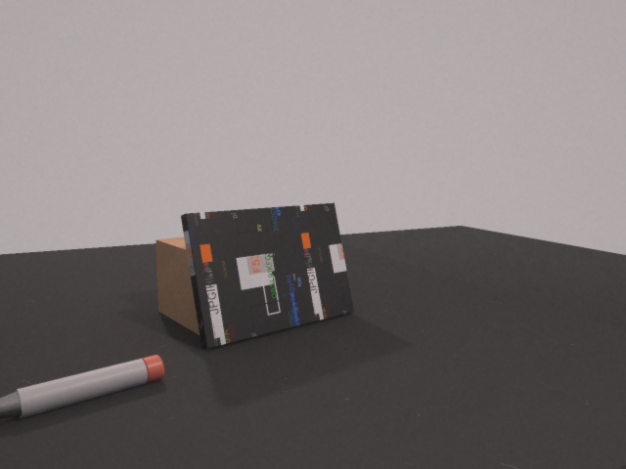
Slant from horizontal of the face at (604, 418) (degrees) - 0°
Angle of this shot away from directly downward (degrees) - 81°
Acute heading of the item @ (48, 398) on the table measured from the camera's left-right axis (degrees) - 39°
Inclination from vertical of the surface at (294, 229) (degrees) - 17°
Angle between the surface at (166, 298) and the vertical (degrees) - 0°
